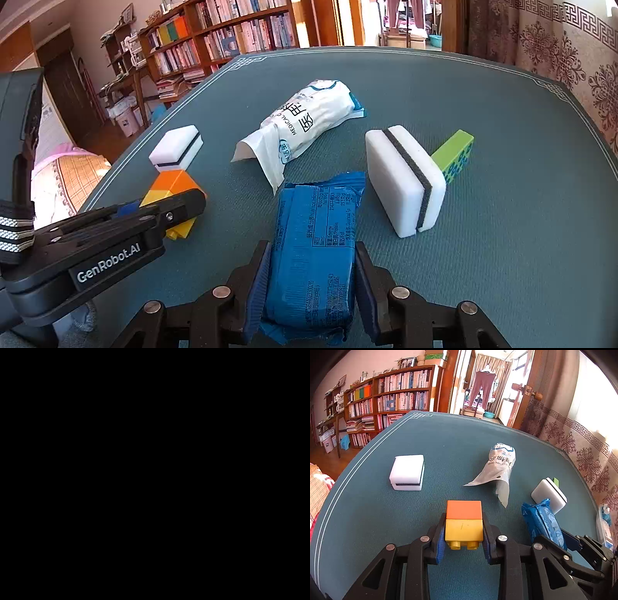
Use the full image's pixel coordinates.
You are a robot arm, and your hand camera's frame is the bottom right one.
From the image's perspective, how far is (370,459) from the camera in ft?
0.602

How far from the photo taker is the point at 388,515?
127 mm

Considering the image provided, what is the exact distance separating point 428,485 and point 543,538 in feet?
0.550

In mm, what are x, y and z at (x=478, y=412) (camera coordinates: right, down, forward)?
(373, -1966, 2719)

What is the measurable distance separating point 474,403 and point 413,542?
307.7cm

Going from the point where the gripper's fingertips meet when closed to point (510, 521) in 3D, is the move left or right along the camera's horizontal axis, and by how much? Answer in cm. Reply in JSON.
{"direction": "right", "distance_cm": 6.6}

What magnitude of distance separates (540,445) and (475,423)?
0.269 metres

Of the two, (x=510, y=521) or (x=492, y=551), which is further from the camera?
(x=510, y=521)

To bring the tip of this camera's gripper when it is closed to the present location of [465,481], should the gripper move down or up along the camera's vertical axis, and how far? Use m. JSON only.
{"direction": "up", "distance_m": 0.041}

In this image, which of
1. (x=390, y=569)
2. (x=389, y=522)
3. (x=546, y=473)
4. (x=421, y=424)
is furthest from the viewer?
(x=421, y=424)

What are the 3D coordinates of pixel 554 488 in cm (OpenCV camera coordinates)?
(15.0, 0.6, 15.6)

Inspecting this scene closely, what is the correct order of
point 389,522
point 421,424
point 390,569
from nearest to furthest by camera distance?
point 390,569, point 389,522, point 421,424

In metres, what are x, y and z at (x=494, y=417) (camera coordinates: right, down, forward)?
(1.000, -2.362, 3.553)

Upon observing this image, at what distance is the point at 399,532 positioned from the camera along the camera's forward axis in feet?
0.385

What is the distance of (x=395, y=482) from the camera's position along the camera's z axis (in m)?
0.140

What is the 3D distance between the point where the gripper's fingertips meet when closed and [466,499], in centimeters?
4.0

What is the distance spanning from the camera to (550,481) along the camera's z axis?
0.165m

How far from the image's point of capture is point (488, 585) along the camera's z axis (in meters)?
0.094

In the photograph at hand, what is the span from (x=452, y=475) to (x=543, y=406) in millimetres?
931

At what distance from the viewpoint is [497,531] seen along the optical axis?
9.0 cm

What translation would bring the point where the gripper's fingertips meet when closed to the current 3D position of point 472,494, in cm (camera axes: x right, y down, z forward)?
(1.1, -2.1, 4.4)

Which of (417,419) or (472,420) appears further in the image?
(472,420)

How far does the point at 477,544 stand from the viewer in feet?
0.302

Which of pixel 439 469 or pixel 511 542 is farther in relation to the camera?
pixel 439 469

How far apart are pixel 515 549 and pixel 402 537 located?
119 millimetres

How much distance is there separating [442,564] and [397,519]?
0.077 metres

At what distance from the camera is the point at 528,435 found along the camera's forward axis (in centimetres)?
42.2
